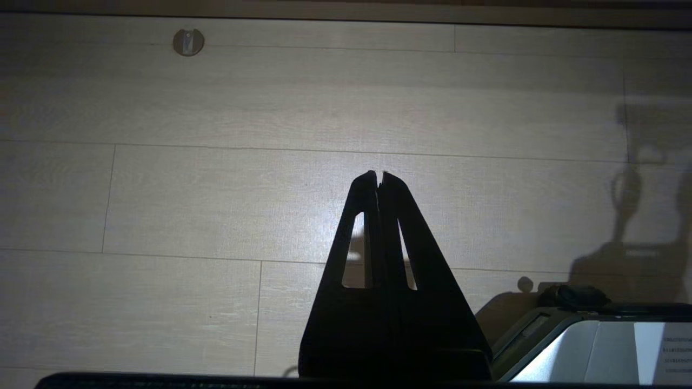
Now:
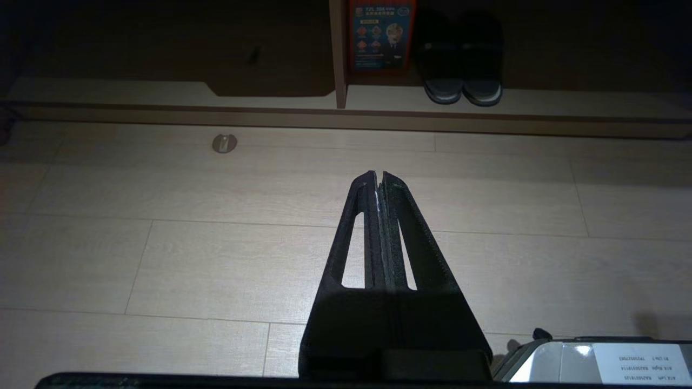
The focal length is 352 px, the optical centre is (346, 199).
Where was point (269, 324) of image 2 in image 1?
[261, 262]
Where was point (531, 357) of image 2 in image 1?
[559, 338]
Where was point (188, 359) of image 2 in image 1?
[177, 298]
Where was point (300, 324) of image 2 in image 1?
[295, 262]
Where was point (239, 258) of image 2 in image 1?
[221, 189]
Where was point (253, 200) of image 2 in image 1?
[231, 118]
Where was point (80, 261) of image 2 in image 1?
[40, 195]
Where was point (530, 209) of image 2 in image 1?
[563, 128]
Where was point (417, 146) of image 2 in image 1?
[433, 45]
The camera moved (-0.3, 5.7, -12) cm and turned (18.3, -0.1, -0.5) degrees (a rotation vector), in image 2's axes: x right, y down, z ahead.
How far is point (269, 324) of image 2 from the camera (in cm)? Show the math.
Same point in image 1: (261, 262)
Lens distortion: small
With the camera's turn undone = (261, 262) rotated by (-18.3, 0.1, 0.5) degrees = (250, 389)
Shift in y = 389 − 324 = 65 px
Pixels from centre = 389 − 199 = 190 px
Depth = (focal length × move down − pixels from centre × move ahead) / shift = (352 × 5.7 − 190 × (-12)) / 65 = (2006.4 − (-2280)) / 65 = 4286.4 / 65 = 65.9 cm
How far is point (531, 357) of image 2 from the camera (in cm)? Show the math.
Same point in image 1: (559, 338)
Lens distortion: small
With the camera's turn undone = (559, 338) rotated by (-18.3, 0.1, 0.5) degrees = (603, 496)
Shift in y = 496 − 357 = 139 px
Pixels from centre = 496 − 199 = 297 px
Depth = (focal length × move down − pixels from centre × move ahead) / shift = (352 × 5.7 − 297 × (-12)) / 139 = (2006.4 − (-3564)) / 139 = 5570.4 / 139 = 40.1 cm
